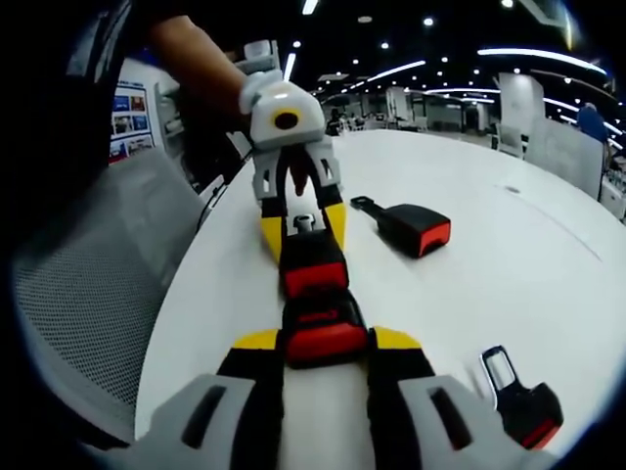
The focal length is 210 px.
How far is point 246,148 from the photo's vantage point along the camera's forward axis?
1132mm

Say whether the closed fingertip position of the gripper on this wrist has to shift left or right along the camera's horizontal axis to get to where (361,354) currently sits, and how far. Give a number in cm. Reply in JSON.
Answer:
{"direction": "right", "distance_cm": 2.1}

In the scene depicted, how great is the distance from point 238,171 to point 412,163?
907 mm

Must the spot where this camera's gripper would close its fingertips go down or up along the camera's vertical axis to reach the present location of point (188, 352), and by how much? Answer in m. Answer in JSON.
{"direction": "down", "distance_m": 0.027}

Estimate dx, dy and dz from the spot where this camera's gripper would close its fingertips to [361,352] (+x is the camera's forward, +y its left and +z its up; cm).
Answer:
(-2.0, -2.0, -0.3)

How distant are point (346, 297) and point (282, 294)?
0.066 metres

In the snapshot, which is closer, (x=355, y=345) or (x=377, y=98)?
(x=355, y=345)

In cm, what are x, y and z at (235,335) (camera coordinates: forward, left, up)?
(13.5, 6.4, -7.2)

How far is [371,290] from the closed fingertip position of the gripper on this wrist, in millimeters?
53

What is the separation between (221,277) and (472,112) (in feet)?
20.279

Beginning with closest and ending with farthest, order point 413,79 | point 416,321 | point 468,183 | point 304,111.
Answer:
point 416,321
point 304,111
point 468,183
point 413,79

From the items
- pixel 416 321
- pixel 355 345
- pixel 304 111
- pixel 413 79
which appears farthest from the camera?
pixel 413 79

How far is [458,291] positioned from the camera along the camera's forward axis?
13.6 cm

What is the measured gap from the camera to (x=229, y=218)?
1.063 ft

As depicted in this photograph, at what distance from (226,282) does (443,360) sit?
0.197 meters

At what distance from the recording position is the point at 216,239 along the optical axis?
0.883 feet

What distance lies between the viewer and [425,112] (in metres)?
4.295

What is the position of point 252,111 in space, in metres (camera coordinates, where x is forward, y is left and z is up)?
(0.162, 0.064, 0.123)

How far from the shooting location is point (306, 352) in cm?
10.2

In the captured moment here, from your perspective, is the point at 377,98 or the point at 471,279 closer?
the point at 471,279

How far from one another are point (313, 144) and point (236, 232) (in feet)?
0.525

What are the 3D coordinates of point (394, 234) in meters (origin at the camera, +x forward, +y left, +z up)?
(0.194, -0.073, 0.005)

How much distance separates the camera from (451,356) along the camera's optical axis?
0.095 m

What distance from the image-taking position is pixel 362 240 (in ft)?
0.710

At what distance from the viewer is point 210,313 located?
0.508ft

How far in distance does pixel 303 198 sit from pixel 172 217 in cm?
23.0

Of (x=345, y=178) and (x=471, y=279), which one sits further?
(x=345, y=178)
